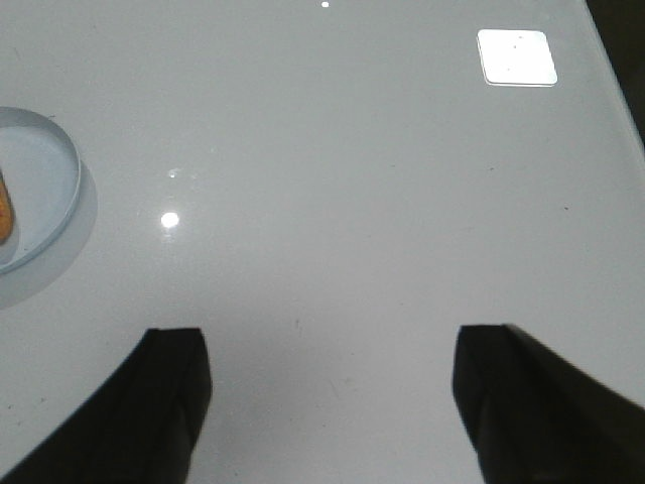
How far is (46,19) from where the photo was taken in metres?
0.571

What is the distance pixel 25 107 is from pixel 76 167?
3.99 inches

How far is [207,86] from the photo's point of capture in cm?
53.3

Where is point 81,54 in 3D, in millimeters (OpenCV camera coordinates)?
(-260, -191, 546)

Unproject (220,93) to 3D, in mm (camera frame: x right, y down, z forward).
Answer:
(-105, -146, 529)

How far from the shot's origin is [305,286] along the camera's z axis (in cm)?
42.8

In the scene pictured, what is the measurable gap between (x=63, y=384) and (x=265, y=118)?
0.995ft

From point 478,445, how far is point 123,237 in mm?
403

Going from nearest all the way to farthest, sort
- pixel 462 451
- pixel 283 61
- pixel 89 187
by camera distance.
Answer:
pixel 462 451 < pixel 89 187 < pixel 283 61

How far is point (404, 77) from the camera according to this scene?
553mm

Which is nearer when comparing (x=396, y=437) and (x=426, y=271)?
(x=396, y=437)

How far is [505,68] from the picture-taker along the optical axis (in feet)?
1.856

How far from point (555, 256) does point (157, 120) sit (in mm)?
406

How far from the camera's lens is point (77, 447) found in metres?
0.078

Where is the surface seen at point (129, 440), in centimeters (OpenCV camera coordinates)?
(-3.0, 3.3, 7.9)

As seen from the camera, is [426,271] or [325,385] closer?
[325,385]

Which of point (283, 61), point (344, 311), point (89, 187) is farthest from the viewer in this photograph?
point (283, 61)

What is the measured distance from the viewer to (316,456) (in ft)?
1.201

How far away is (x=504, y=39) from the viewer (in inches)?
23.17

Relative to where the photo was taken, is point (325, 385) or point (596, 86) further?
point (596, 86)

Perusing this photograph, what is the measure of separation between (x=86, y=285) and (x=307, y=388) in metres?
0.205

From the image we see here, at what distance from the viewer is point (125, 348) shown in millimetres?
397

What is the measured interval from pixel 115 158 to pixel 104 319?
162 millimetres
